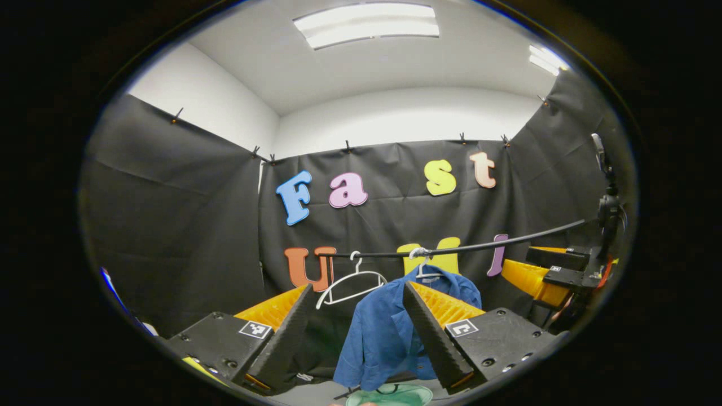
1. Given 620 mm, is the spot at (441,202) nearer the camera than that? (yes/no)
No
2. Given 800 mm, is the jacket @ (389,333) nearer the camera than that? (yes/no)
Yes
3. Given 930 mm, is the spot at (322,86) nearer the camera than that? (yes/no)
No
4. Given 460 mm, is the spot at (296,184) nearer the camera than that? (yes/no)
No
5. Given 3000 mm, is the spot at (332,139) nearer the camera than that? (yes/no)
Yes
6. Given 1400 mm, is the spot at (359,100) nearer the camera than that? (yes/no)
No
